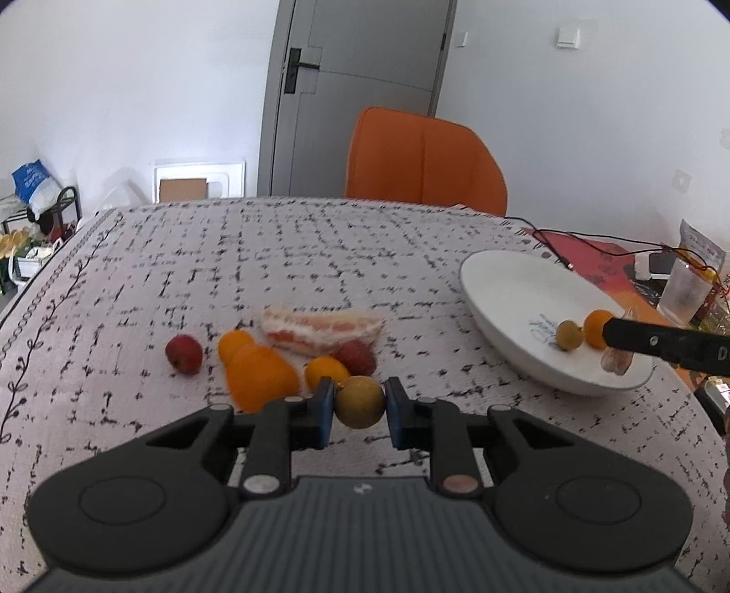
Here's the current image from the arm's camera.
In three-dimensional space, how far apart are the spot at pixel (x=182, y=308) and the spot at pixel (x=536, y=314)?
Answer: 31.7 centimeters or so.
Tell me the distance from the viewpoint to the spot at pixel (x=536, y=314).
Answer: Maybe 30.6 centimeters.
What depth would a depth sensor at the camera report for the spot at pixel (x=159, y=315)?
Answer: Maybe 21.8 centimeters.
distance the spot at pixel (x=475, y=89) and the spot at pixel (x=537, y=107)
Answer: About 41.9 centimeters.
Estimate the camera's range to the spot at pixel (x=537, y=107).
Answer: Around 95.2 centimeters.
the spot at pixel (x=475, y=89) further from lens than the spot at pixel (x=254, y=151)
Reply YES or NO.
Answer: NO
